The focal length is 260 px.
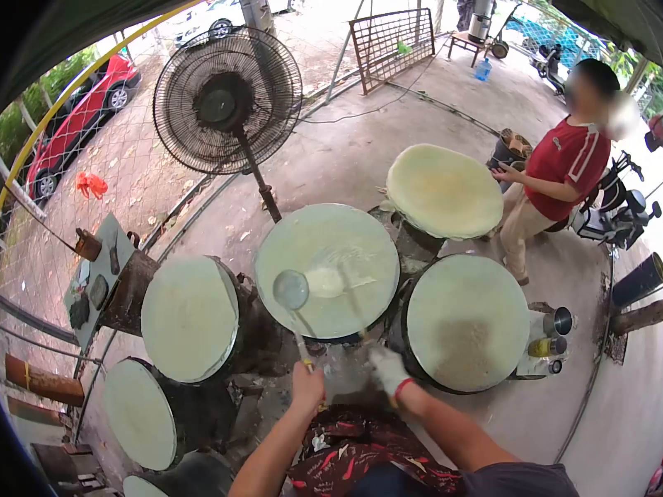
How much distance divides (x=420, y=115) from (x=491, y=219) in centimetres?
204.0

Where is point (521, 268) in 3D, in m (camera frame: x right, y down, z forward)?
(1.111, 0.117, 1.186)

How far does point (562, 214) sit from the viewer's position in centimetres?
81.5

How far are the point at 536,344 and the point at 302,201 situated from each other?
5.549 feet

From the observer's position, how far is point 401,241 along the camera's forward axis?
39.20 inches

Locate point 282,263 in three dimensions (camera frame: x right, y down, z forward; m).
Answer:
(-0.134, 0.039, 0.686)

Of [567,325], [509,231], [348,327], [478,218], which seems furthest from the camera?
[509,231]

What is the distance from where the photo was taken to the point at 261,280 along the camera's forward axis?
2.235 feet

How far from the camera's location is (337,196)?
72.53 inches

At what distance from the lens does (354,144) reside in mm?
2003

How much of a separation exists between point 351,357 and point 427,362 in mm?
797

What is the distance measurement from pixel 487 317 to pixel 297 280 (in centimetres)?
51.8

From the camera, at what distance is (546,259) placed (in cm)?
151.4

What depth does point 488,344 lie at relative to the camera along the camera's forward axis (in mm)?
554

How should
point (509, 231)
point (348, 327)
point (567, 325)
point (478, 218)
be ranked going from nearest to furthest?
1. point (348, 327)
2. point (478, 218)
3. point (567, 325)
4. point (509, 231)

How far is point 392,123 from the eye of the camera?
2126 millimetres

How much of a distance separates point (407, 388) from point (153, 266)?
1.01m

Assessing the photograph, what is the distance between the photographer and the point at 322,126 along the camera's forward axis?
82.87 inches

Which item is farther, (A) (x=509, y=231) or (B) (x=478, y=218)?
(A) (x=509, y=231)

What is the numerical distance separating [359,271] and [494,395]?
1408 millimetres

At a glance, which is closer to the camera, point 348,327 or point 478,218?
point 348,327

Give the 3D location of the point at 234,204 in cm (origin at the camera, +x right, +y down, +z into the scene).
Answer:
(-75.1, -33.8, 185.0)
